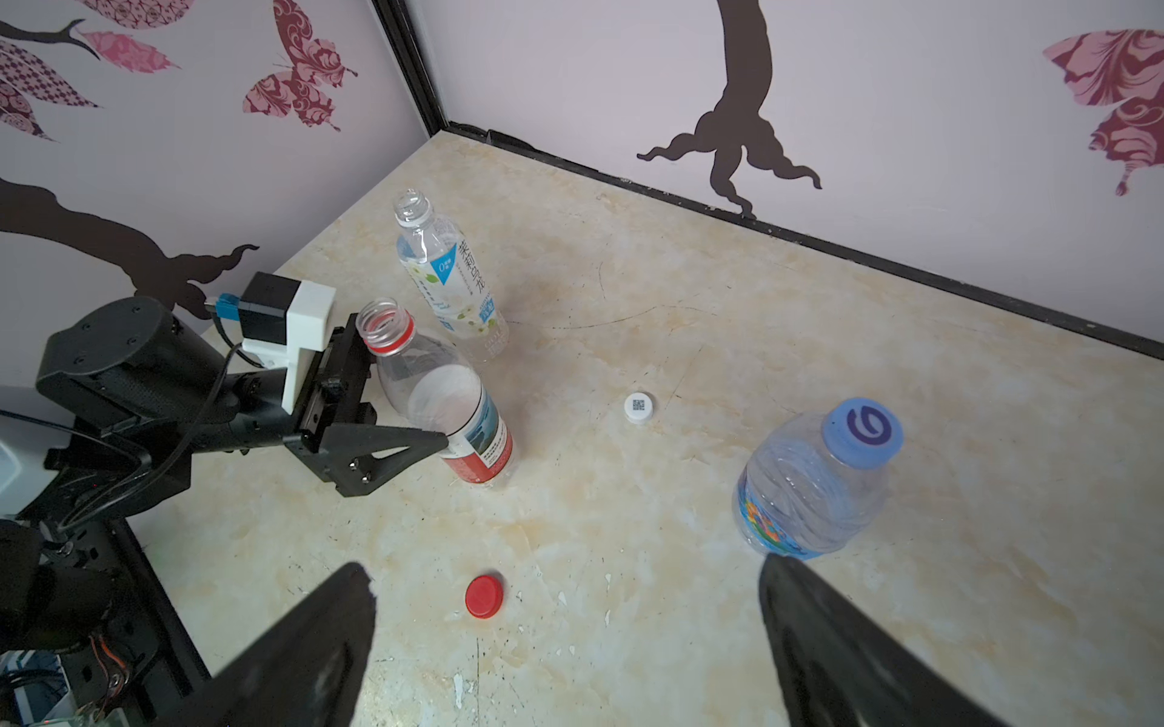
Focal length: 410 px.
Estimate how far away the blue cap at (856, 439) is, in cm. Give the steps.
True size ≈ 3.4 cm
Edges: (837, 459), (887, 409)
Size in pixels = √((887 − 837)² + (459 − 409)²) = 71 px
Distance from the camera = focal length × true size / size in pixels = 410 × 3.4 / 71 = 19.6 cm
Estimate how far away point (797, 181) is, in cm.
51.2
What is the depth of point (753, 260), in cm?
51.1
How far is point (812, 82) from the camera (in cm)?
43.8
